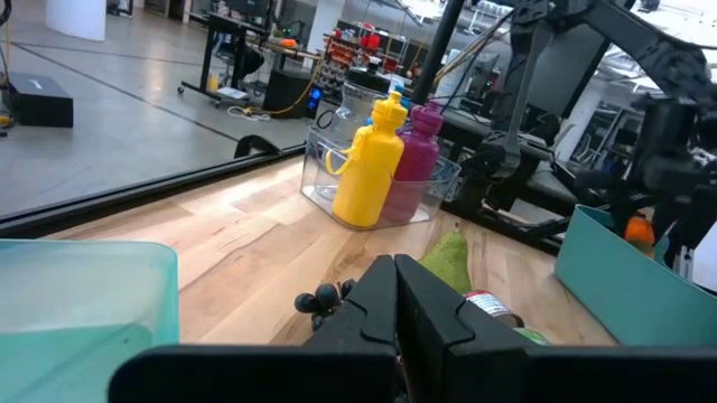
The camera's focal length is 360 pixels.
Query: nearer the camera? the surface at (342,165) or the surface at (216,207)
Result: The surface at (216,207)
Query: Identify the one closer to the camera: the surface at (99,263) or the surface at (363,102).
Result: The surface at (99,263)
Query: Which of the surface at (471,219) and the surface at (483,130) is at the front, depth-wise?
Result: The surface at (471,219)
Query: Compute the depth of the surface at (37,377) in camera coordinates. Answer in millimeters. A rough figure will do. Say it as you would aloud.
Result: Two hundred fourteen millimetres
